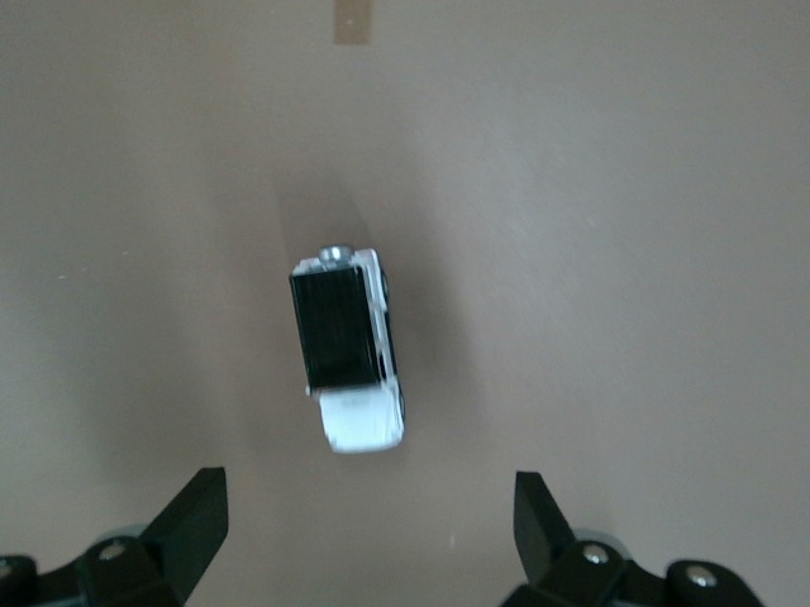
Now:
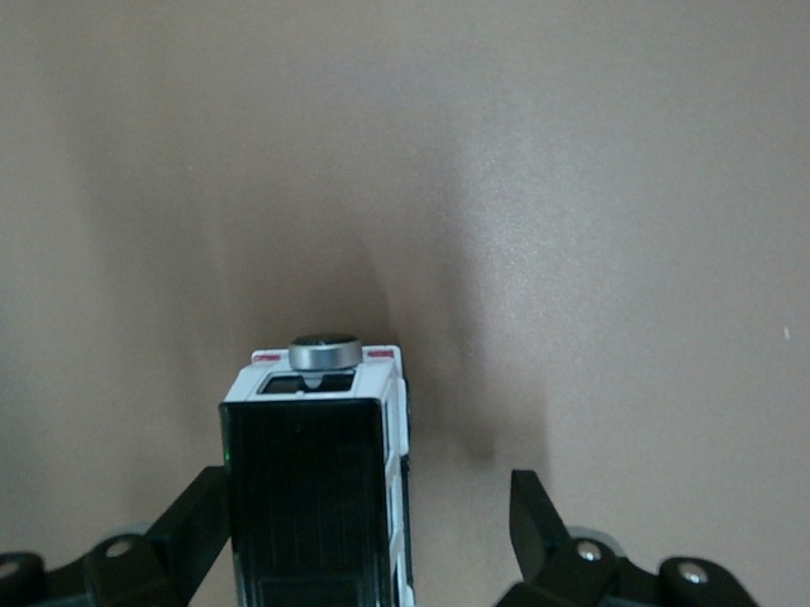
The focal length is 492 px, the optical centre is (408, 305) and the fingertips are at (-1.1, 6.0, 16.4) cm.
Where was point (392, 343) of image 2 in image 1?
[371, 247]
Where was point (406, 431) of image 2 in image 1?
[383, 296]
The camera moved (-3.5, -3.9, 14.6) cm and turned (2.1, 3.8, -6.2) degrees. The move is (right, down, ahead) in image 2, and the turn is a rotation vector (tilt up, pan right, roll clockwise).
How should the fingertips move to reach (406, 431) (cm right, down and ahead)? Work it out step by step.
Match in image 1: (383, 296)
Lens distortion: small
Without the rotation = (383, 296) rotated by (-2.1, -3.8, 6.2) degrees = (350, 310)
Disparity in y = 310 - 431 = -121 px
Pixels from centre = 310 - 305 = 5 px
Depth = (focal length × move down - pixels from centre × move ahead) / disparity = (492 × (-3.9) - 5 × 14.6) / (-121) = (-1918.8 - 73) / (-121) = -1991.8 / (-121) = 16.5 cm
Right of the camera = (x - centre x) × depth / focal length = (406 - 408) × 16.5 / 492 = -0.1 cm
Down from the camera = (y - centre y) × depth / focal length = (431 - 305) × 16.5 / 492 = 4.2 cm
From the fingertips = (right, down, depth) - fingertips = (-0.1, 4.2, 16.5) - (-1.1, 6.0, 16.4) = (1.0, -1.8, 0.1) cm
Would closing now pinch that exact spot? maybe
